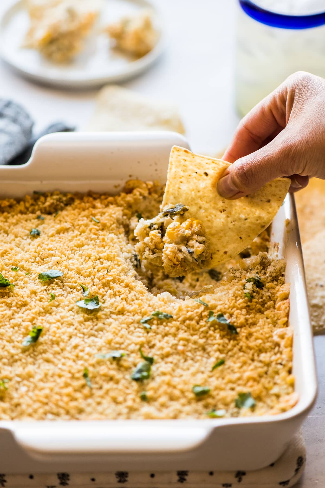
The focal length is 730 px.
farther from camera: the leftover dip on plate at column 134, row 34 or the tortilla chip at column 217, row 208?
the leftover dip on plate
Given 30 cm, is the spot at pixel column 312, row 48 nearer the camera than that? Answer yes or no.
no
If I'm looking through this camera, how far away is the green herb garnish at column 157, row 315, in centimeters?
49.9 cm
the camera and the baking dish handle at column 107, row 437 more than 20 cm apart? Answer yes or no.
yes
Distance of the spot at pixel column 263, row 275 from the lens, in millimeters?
521 mm
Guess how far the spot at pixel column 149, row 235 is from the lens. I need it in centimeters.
53.1 cm
